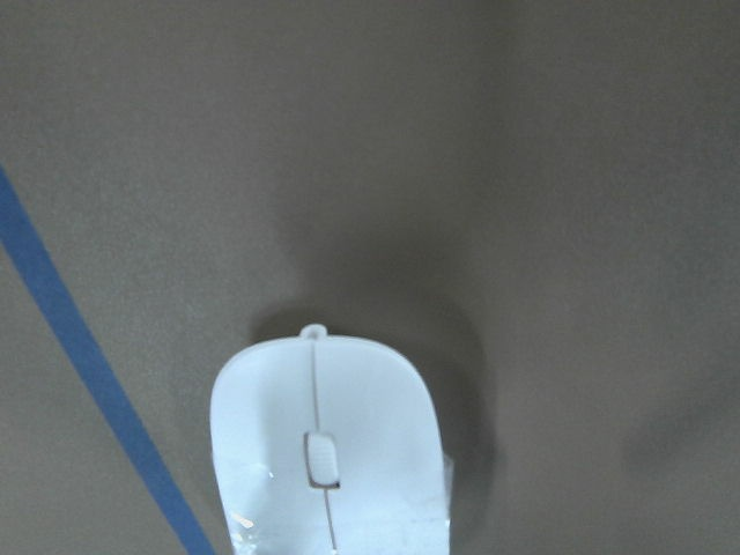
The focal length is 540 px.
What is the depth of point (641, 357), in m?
0.143
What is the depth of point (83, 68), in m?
0.112
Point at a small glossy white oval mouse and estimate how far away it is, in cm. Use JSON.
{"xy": [330, 459], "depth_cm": 13.8}
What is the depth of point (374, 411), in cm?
13.3
